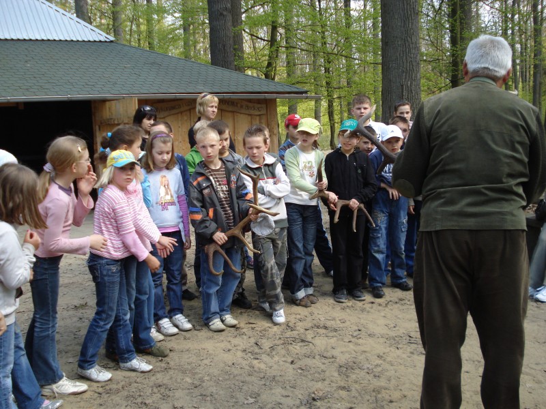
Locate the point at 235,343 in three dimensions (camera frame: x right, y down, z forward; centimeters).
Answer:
(-31, 118, 441)

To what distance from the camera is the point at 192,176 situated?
4.59 metres

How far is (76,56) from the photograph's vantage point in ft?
40.1

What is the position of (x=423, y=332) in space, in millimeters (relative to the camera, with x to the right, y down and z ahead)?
(829, 709, 2879)

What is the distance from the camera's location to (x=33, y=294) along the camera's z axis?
11.3ft

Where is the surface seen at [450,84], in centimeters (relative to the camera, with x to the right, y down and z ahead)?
(565, -384, 1667)

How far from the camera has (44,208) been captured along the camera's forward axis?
3367 millimetres

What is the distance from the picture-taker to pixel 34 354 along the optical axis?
3.48m

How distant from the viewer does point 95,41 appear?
13461 millimetres

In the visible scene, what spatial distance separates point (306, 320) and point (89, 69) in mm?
8908

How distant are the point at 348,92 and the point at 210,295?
16376 millimetres

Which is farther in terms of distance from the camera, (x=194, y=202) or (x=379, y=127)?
(x=379, y=127)

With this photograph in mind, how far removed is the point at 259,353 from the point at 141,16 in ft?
73.8

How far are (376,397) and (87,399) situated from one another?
1937 millimetres

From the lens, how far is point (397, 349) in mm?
4242

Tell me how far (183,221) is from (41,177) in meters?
1.59

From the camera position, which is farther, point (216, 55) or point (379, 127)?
point (216, 55)

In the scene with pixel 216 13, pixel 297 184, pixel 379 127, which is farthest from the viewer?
pixel 216 13

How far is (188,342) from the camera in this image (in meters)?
4.45

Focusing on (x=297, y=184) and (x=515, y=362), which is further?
(x=297, y=184)

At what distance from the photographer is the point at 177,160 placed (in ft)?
16.4

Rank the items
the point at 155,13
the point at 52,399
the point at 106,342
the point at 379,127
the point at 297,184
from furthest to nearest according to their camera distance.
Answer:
the point at 155,13 > the point at 379,127 > the point at 297,184 > the point at 106,342 > the point at 52,399

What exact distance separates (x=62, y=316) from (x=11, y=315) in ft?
8.12
